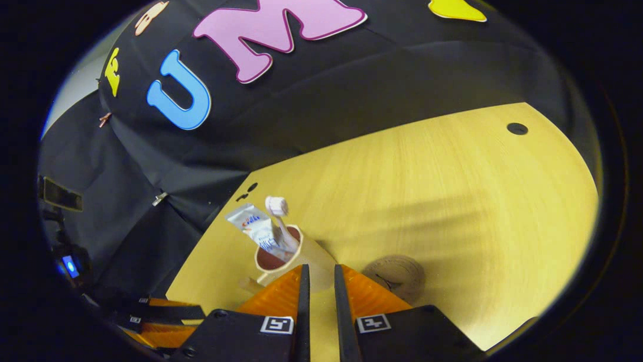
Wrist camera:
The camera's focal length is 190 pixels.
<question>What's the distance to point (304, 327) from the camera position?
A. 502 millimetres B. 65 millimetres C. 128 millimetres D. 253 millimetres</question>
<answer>B</answer>
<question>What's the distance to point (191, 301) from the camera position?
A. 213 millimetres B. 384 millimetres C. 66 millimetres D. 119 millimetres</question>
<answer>B</answer>
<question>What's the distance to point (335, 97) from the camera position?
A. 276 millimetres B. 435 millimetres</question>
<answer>B</answer>
